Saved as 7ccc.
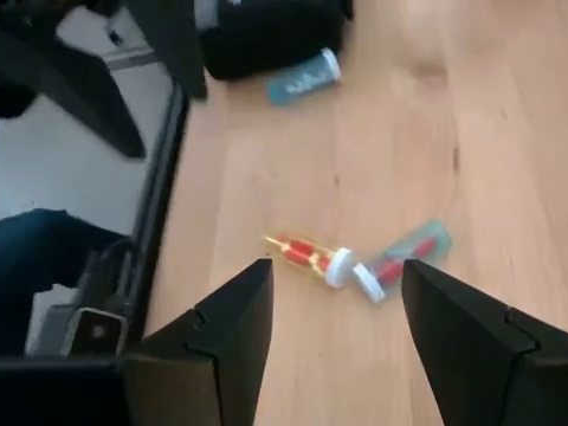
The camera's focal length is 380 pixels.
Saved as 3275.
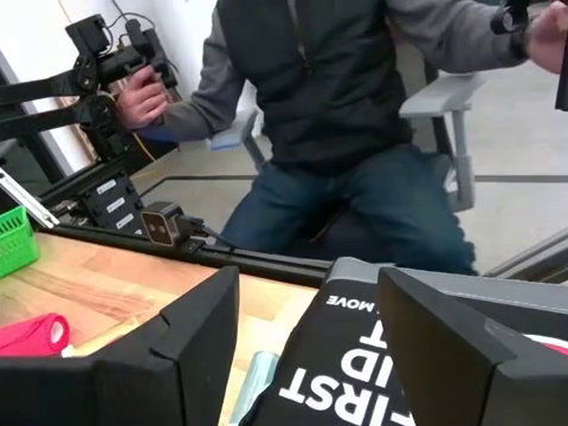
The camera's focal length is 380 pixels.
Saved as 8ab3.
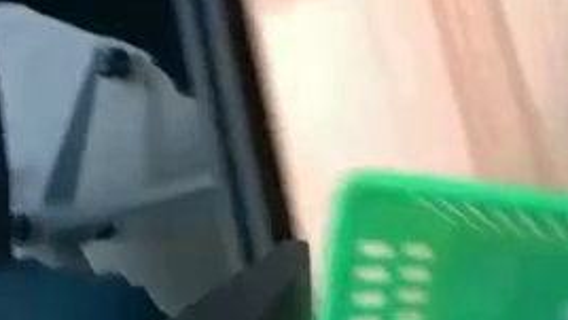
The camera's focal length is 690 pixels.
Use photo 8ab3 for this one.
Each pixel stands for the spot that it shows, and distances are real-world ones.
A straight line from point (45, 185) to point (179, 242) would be 14.6 inches long.
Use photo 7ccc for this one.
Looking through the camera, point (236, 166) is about 13.0 inches away.
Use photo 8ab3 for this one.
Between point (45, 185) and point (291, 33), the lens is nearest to point (291, 33).
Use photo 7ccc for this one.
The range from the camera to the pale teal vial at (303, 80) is 13.1 inches.
